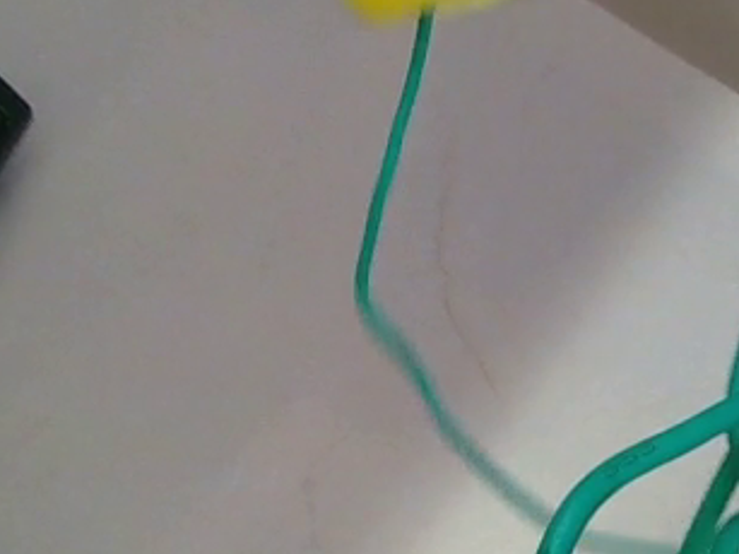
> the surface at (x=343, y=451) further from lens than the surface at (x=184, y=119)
no
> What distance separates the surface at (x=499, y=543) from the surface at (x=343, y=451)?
approx. 8.2 centimeters
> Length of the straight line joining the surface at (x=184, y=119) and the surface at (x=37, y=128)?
approx. 7.2 centimeters
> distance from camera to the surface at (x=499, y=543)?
approx. 41.8 centimeters
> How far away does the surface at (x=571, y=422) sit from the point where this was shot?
approx. 46.0 centimeters
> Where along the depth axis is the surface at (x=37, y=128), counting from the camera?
approx. 51.3 centimeters
